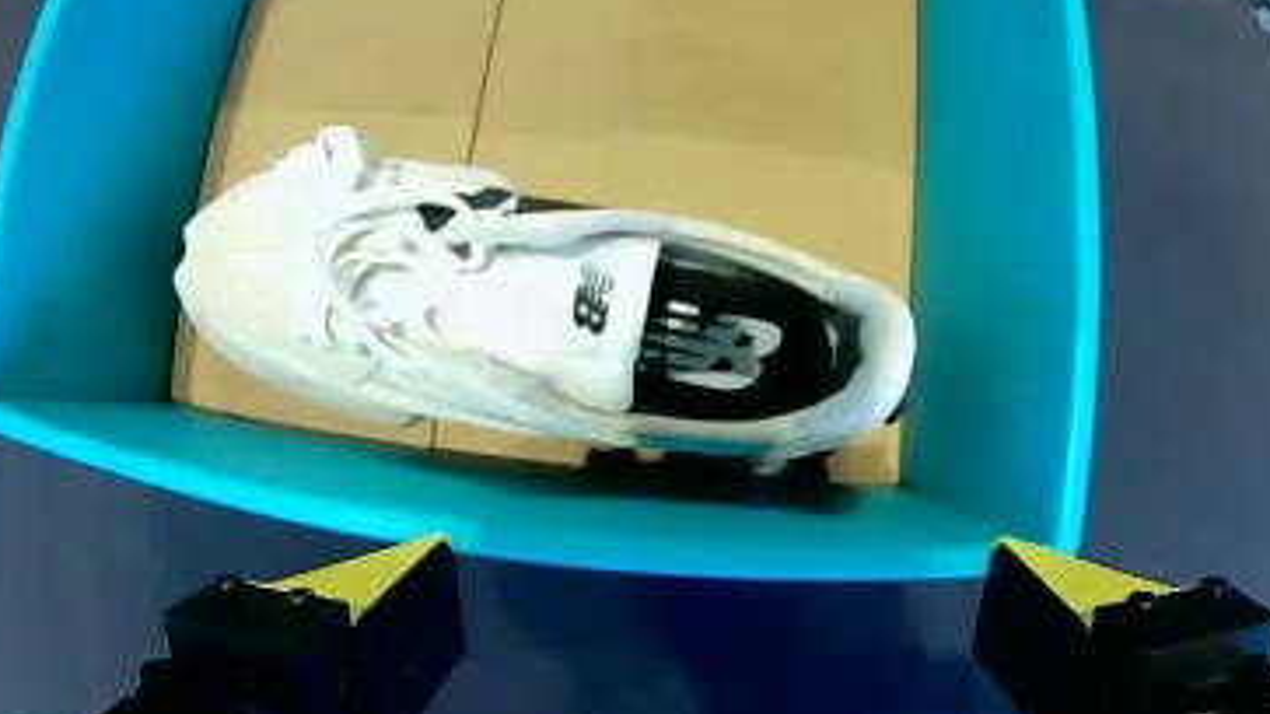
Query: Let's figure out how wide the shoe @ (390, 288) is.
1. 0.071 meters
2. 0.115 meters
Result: 1.
